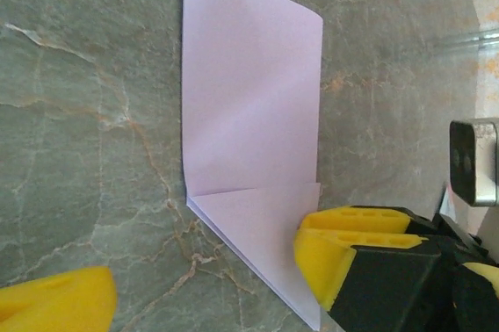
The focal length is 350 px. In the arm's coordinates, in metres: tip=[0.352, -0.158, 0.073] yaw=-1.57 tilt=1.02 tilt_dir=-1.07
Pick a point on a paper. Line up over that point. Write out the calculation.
Paper: at (252, 43)
Going straight down, the gripper lands at: (150, 245)
Offset right in the picture ≈ 0.058 m
Offset up in the picture ≈ 0.087 m
Picture right, in the arm's axes = (cos(yaw), sin(yaw)) = (cos(-1.57), sin(-1.57)) = (0.001, -1.000)
Picture up, in the arm's axes = (-sin(yaw), cos(yaw)) = (1.000, 0.001)
Move = offset right × picture right + offset up × picture up = 0.058 × (0.001, -1.000) + 0.087 × (1.000, 0.001) = (0.087, -0.058) m
New position = tip + move = (0.352, -0.158) + (0.087, -0.058) = (0.439, -0.216) m
Length of the move = √(0.087² + (-0.058)²) = 0.105 m
Lined up to begin with (within 0.02 m)? 0.105 ≥ 0.02, so no
